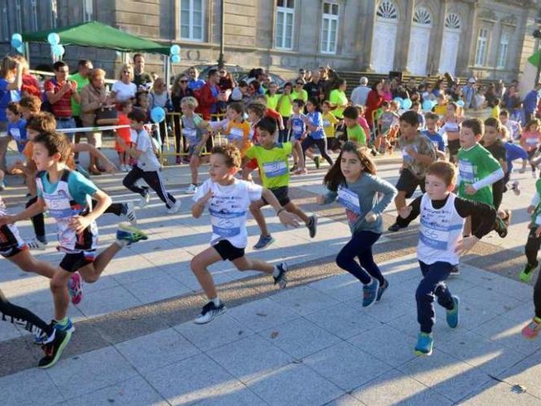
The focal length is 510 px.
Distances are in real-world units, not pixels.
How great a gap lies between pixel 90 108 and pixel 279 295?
6627 mm

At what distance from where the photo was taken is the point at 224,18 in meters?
21.6

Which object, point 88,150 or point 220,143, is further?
point 220,143

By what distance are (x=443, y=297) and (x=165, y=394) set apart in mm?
2352

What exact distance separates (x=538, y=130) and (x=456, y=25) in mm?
26003

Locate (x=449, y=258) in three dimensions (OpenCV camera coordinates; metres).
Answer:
(1.42, 0.44, 4.04)

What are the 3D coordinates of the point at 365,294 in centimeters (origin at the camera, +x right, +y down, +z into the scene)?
(90, 86, 486)

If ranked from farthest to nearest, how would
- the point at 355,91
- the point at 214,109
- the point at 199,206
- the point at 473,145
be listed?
the point at 355,91
the point at 214,109
the point at 473,145
the point at 199,206

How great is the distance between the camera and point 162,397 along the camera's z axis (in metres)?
3.43

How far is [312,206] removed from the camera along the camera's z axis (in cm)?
849

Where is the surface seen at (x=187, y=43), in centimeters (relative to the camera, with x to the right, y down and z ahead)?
(-332, -639, 2064)

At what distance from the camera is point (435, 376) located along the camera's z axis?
3776 mm

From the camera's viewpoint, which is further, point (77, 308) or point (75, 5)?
point (75, 5)

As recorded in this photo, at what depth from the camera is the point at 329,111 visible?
11549mm

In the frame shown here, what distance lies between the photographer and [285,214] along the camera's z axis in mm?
4561

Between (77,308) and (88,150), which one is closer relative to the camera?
(77,308)

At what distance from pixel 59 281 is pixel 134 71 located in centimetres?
1020

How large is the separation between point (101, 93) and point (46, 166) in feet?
21.6

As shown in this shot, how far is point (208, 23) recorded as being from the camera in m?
21.2

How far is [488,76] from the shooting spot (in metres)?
36.2

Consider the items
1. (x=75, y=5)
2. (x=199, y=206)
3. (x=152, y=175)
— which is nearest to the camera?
(x=199, y=206)

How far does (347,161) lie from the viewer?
179 inches

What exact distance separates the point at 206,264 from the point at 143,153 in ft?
11.5
